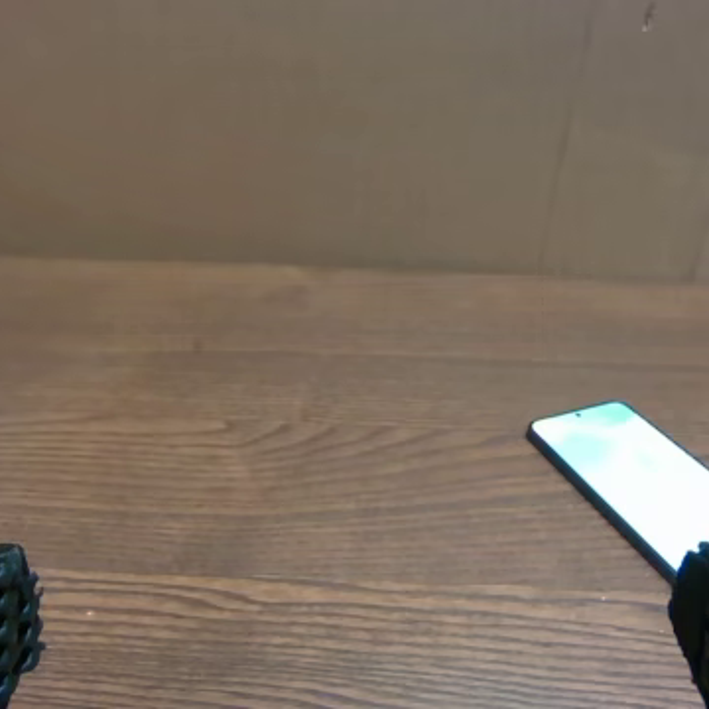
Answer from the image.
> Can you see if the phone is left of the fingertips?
no
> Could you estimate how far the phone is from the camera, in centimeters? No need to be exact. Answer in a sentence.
The camera sees the phone at a depth of 34cm.
